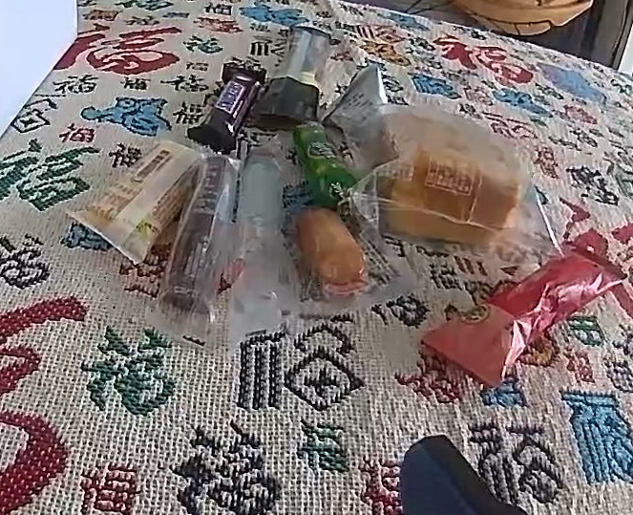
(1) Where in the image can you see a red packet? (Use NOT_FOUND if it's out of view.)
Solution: 529,316
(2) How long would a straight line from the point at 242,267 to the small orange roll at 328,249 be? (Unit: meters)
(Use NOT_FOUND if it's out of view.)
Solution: 0.040 m
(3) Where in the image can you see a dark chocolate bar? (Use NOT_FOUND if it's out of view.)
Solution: 228,106
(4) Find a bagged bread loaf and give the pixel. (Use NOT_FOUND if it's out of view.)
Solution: 448,182
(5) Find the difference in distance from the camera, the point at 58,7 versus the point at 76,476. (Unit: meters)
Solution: 0.219 m
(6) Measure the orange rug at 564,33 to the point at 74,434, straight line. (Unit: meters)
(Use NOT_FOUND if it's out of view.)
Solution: NOT_FOUND
